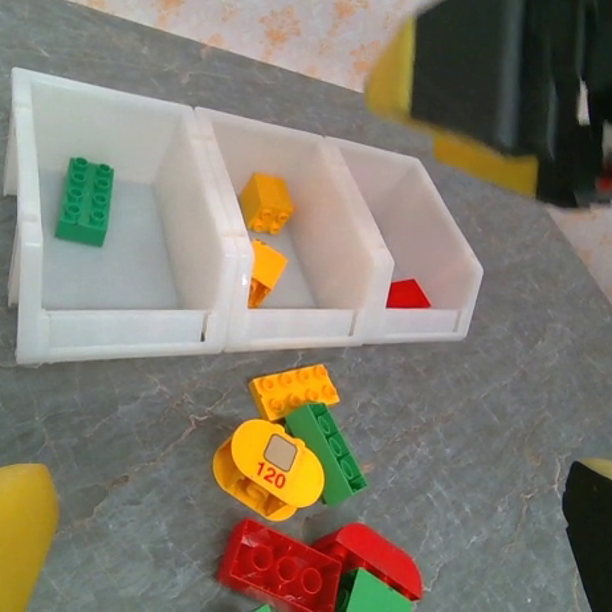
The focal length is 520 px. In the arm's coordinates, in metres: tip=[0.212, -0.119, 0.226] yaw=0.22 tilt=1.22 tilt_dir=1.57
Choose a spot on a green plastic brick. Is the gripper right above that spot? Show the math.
Green plastic brick: at (86, 200)
Spot straight below the gripper: below the image
Offset right in the image: about -0.066 m
Offset up in the image: about 0.252 m
Image right, in the arm's axes = (cos(yaw), sin(yaw)) = (cos(0.22), sin(0.22)) = (0.976, 0.218)
Image up, in the arm's axes = (-sin(yaw), cos(yaw)) = (-0.218, 0.976)
Move = offset right * image right + offset up * image up = -0.066 * (0.976, 0.218) + 0.252 * (-0.218, 0.976) = (-0.119, 0.232) m
Goal = tip + move = (0.212, -0.119) + (-0.119, 0.232) = (0.093, 0.113) m
Distance to move = sqrt((-0.119)^2 + 0.232^2) = 0.261 m
Lined up (within 0.02 m)? 0.261 >= 0.02, so no
